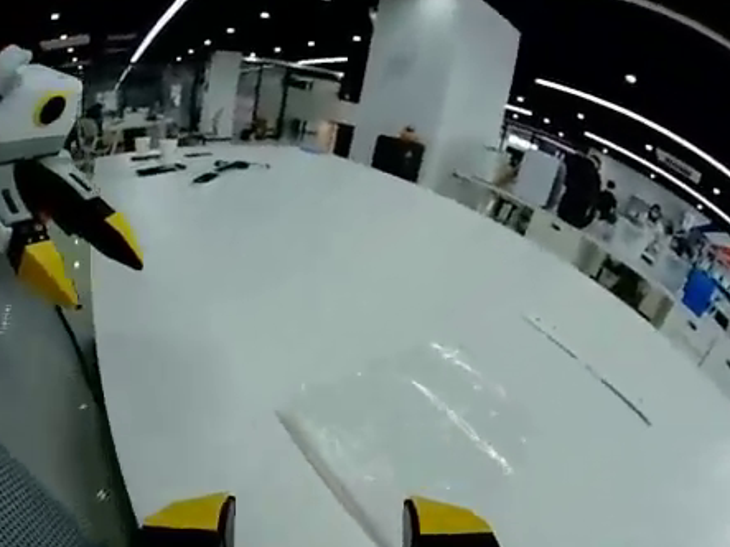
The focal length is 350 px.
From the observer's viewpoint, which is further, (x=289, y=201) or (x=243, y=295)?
(x=289, y=201)

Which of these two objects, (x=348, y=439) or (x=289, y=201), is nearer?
(x=348, y=439)

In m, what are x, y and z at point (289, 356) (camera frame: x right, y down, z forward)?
(-0.072, 0.079, 0.319)

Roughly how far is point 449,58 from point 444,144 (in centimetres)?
82.5

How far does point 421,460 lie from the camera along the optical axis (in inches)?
9.65

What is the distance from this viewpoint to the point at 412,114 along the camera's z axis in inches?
116.10

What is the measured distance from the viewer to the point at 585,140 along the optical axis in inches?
186.41

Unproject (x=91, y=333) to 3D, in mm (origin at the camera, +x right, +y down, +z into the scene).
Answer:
(-285, 52, 279)

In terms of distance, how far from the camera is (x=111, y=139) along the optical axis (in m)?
4.01

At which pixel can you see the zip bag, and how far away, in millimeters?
[422,420], 286 millimeters

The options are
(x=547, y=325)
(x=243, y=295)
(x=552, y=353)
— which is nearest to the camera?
(x=243, y=295)

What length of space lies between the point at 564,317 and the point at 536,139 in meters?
5.48

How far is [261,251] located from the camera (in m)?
0.52

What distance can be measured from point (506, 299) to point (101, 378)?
59.9 cm

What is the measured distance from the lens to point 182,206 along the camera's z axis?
651mm

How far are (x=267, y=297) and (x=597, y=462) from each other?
433mm

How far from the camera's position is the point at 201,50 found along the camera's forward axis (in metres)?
4.80

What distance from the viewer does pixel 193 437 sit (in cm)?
21.0
